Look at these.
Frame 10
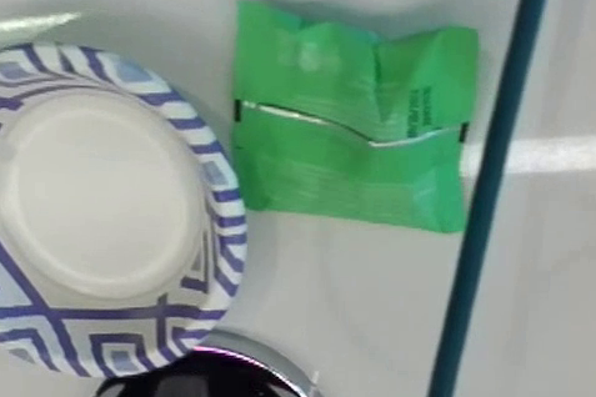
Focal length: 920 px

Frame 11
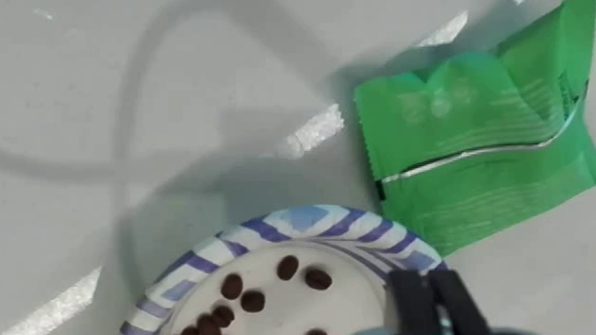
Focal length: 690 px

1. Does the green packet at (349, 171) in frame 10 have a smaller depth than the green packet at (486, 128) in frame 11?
no
